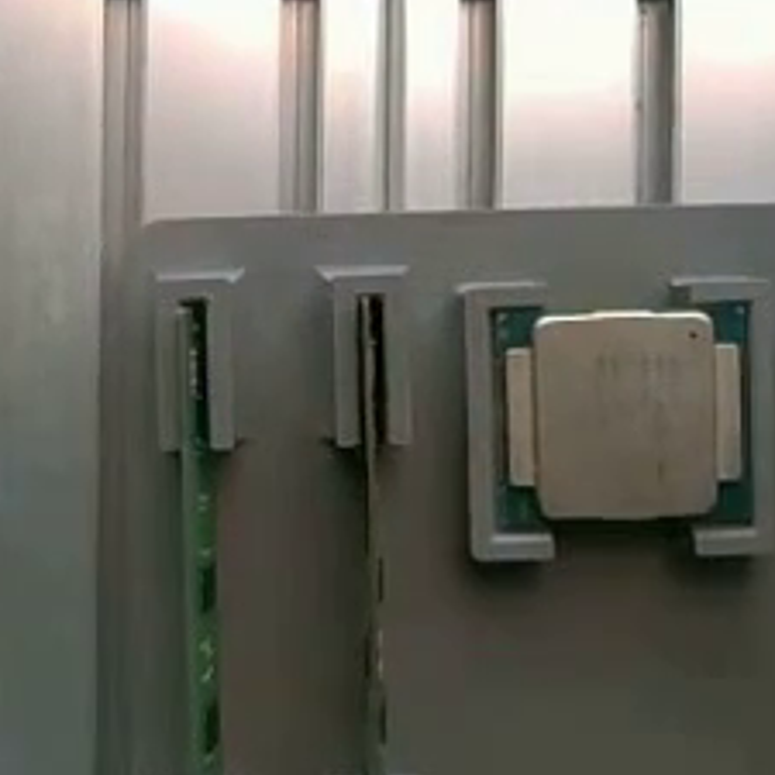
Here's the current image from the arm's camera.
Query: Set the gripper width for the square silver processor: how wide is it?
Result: Roughly 0.038 metres.
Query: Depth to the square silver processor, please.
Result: 0.283 metres from the camera.
